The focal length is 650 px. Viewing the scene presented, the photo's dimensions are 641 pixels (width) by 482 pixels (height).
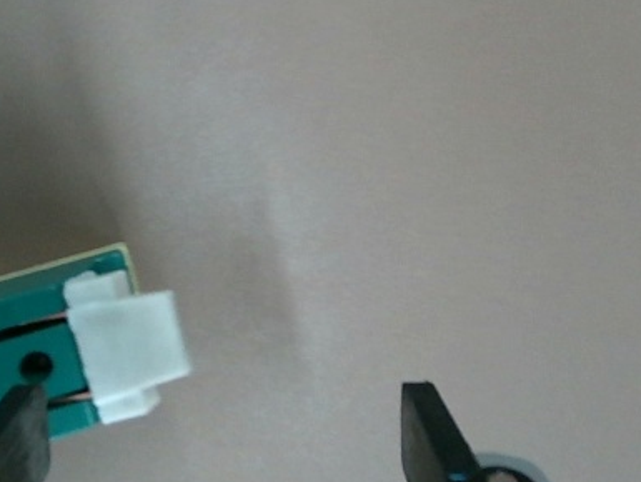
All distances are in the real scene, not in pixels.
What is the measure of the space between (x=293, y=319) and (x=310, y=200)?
1.73 inches

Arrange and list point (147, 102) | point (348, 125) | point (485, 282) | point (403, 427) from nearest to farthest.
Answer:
point (403, 427) < point (147, 102) < point (348, 125) < point (485, 282)

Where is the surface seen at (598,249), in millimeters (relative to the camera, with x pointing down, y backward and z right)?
(3, -279, 115)

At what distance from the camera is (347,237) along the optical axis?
0.244 m

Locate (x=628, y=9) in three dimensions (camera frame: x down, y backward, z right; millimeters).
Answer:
(-98, -273, 129)

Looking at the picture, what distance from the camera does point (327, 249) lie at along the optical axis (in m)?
0.242

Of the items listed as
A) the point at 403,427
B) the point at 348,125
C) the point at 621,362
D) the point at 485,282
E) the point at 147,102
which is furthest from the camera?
the point at 621,362

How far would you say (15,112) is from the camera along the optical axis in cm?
20.4

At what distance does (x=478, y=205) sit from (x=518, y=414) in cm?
8.6

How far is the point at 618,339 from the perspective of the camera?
28.5cm

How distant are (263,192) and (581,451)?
0.173m

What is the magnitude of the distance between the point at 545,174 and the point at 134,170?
0.535 ft

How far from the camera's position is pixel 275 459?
24.4 centimetres

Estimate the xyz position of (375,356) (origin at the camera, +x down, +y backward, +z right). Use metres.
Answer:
(0.043, -0.252, 0.020)

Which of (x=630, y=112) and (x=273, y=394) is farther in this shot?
(x=630, y=112)

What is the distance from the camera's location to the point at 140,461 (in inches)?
9.01

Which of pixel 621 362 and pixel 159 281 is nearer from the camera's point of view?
pixel 159 281

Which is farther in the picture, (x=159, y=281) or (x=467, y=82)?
(x=467, y=82)

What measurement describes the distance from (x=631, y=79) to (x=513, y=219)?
81 mm

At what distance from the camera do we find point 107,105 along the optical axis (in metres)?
0.213

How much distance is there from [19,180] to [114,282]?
6.7cm

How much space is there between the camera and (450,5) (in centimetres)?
24.8

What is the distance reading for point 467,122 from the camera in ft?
0.837
